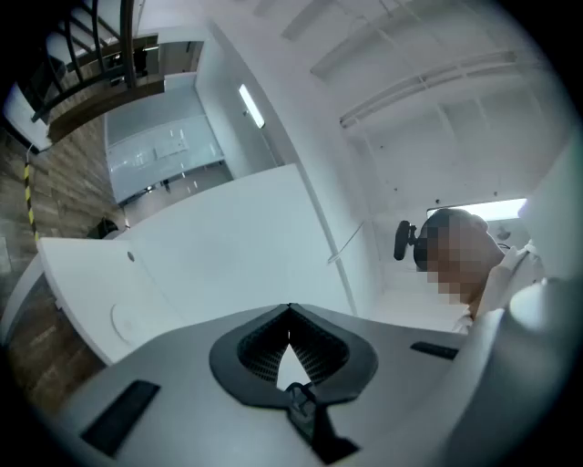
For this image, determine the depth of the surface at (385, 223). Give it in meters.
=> Approximately 2.007m.
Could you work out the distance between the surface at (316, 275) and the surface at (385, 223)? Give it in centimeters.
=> Approximately 155.7cm.
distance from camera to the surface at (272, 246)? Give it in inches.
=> Close to 43.8in.
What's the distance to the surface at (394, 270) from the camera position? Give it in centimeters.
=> Depth: 206.7cm.
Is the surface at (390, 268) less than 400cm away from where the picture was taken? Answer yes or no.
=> yes
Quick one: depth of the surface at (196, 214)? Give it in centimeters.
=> Around 79.7cm.
